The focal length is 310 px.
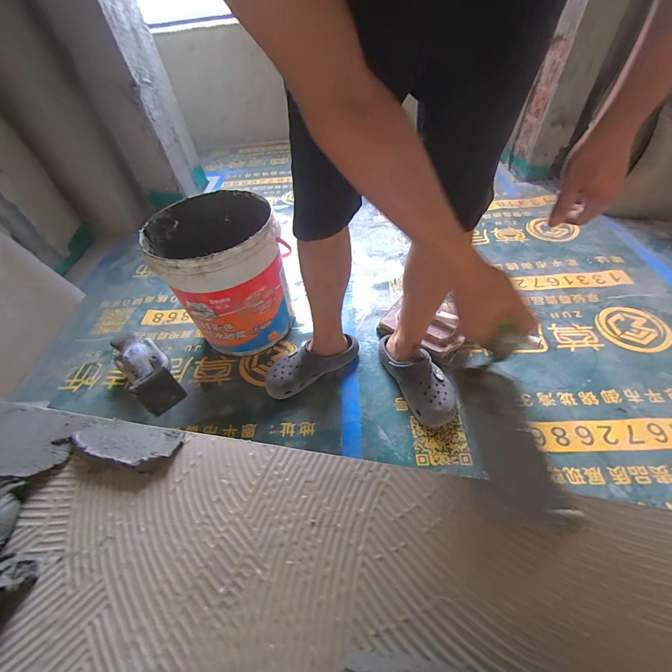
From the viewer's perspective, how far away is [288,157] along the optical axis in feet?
6.234

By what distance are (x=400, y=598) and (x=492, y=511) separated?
0.372ft

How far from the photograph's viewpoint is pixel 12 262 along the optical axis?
99.4 cm

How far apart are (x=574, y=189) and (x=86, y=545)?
70.4cm

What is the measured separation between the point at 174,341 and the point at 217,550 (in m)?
0.765

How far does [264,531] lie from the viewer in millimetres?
297

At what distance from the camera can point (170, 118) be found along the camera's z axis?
4.592ft

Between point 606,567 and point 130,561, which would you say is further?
point 130,561

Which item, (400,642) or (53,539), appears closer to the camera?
(400,642)

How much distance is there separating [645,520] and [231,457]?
1.314ft

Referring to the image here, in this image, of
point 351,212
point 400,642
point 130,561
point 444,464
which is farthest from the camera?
point 444,464

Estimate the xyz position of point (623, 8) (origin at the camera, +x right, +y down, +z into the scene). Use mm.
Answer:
(909, -1038, 988)

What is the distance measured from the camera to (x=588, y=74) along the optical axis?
111.5cm

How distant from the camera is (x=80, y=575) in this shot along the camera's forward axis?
285mm

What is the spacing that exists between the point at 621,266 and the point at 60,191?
215.0cm

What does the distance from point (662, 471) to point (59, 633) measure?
37.26 inches

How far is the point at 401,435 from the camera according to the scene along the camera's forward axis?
705 mm

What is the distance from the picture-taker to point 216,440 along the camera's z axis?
0.361 metres

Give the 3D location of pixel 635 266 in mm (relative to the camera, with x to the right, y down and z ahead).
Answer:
(959, -224, 997)

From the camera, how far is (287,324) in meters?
0.912

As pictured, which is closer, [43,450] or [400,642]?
[400,642]

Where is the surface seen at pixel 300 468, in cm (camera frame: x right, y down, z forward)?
(-3.8, 14.2, 33.3)

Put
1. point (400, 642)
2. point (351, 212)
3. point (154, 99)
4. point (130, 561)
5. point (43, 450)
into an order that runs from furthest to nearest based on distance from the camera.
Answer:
1. point (154, 99)
2. point (351, 212)
3. point (43, 450)
4. point (130, 561)
5. point (400, 642)
